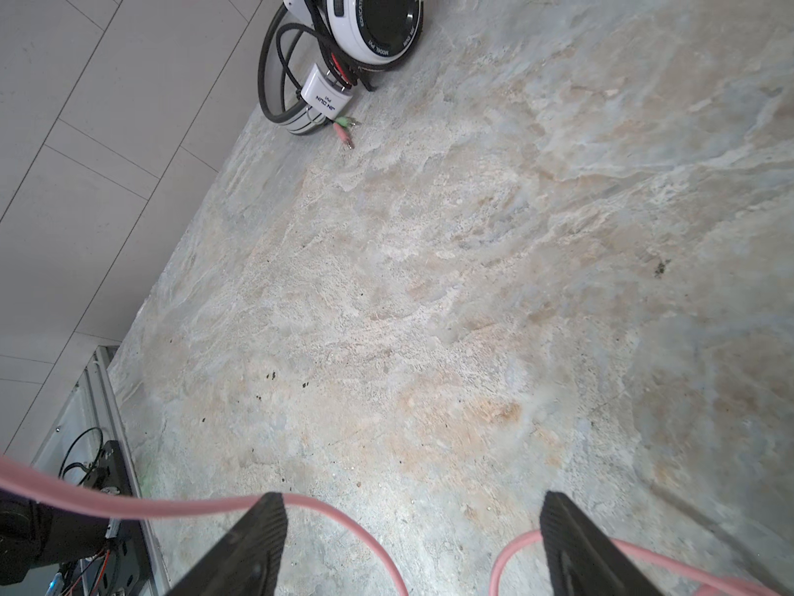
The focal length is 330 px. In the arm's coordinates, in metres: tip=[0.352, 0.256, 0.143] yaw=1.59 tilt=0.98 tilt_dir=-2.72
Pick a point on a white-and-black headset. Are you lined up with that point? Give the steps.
White-and-black headset: pixel (366, 34)
Spot straight below the gripper: (513, 491)
Offset right in the image ≈ -0.076 m
Offset up in the image ≈ 0.365 m
Image right, in the arm's axes = (cos(yaw), sin(yaw)) = (cos(1.59), sin(1.59)) = (-0.019, 1.000)
Image up, in the arm's axes = (-sin(yaw), cos(yaw)) = (-1.000, -0.019)
Move = offset right × image right + offset up × image up = -0.076 × (-0.019, 1.000) + 0.365 × (-1.000, -0.019) = (-0.364, -0.083) m
Goal = tip + move = (0.352, 0.256) + (-0.364, -0.083) = (-0.012, 0.173) m
Length of the move = √((-0.364)² + (-0.083)²) = 0.373 m
Lined up (within 0.02 m)? 0.373 ≥ 0.02, so no
